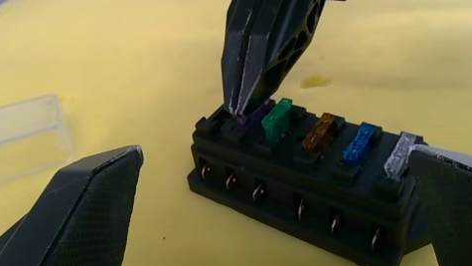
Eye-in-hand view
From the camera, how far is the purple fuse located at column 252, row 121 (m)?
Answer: ~0.169 metres
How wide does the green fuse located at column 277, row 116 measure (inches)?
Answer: ~0.4 inches
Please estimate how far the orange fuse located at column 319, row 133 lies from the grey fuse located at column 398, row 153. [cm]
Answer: ~3.1 centimetres
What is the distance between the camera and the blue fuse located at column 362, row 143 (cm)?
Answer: ~14.9 centimetres
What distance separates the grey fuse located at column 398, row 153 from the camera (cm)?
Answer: ~14.2 centimetres
